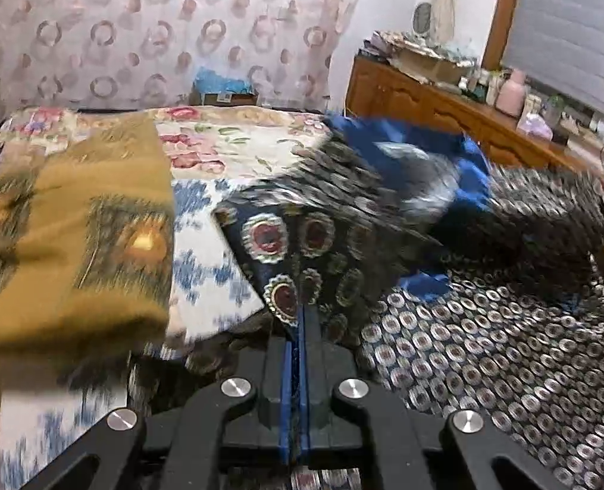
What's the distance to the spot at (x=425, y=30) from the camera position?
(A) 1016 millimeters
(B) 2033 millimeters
B
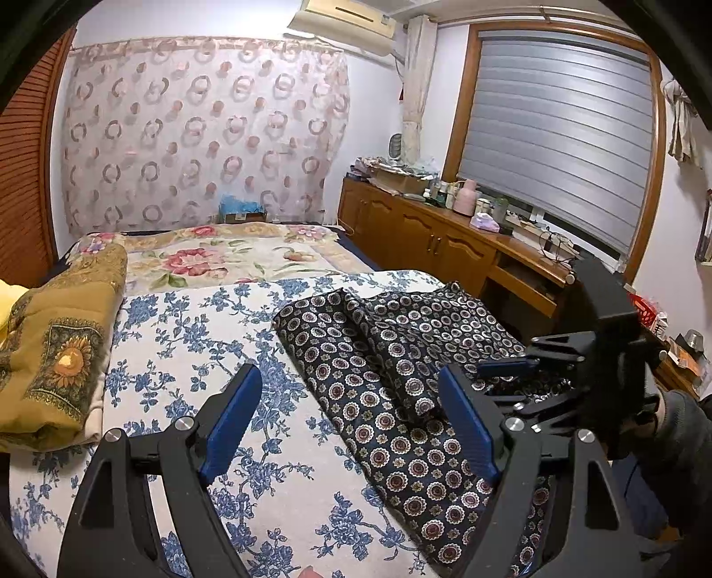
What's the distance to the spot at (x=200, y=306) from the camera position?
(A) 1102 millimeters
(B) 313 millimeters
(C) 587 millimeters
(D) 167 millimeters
B
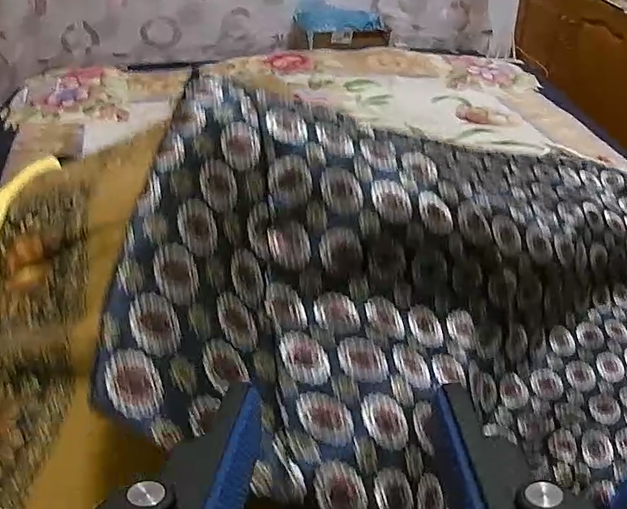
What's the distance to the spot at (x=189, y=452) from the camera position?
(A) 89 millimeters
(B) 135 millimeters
A
